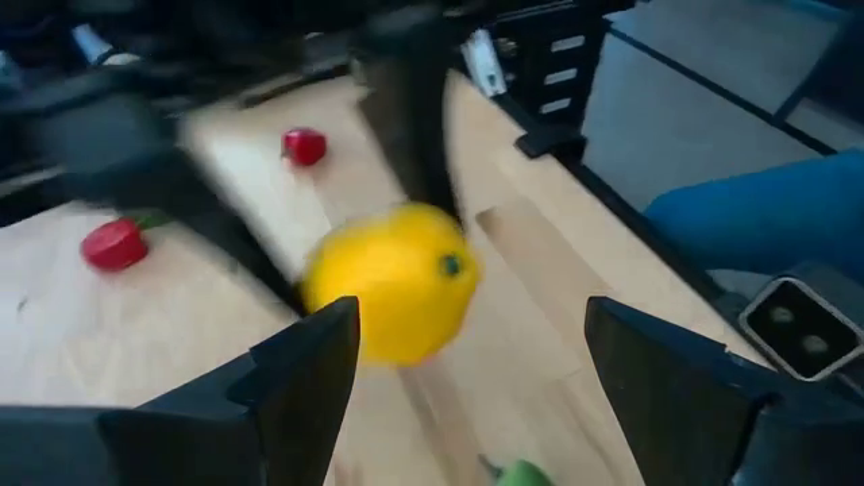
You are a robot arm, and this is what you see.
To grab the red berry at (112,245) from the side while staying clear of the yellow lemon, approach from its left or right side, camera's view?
Left.
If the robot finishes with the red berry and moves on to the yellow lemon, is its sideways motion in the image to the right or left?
Right.
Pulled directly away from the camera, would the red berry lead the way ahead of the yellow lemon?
Yes.
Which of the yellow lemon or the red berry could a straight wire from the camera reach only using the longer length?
The red berry.
